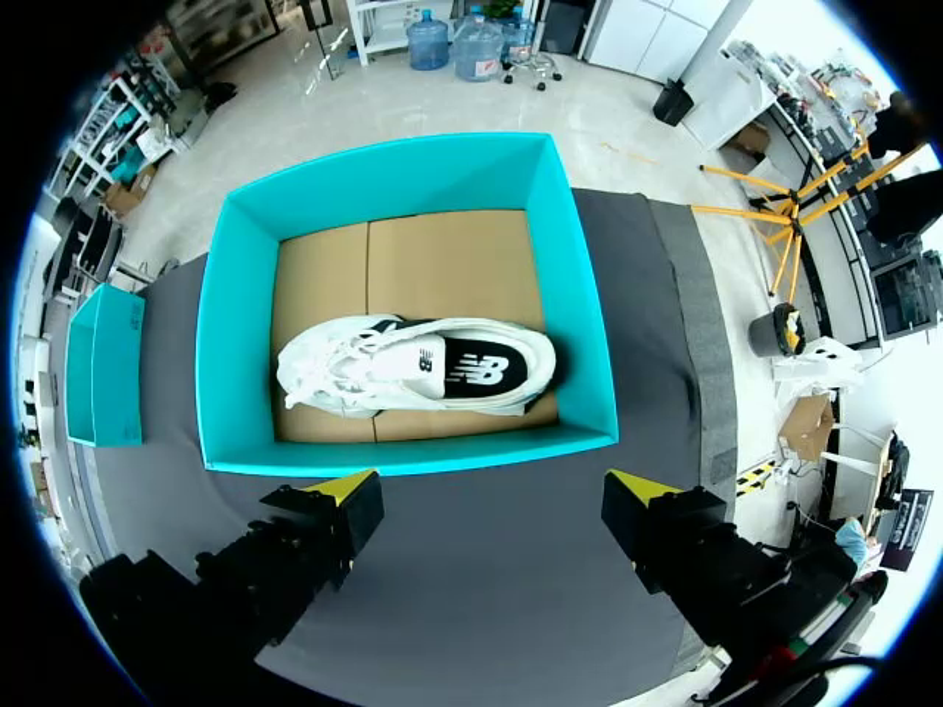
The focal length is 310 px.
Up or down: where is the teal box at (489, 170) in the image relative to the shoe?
up
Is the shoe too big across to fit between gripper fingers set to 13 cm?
nope
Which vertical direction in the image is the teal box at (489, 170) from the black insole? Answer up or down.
up
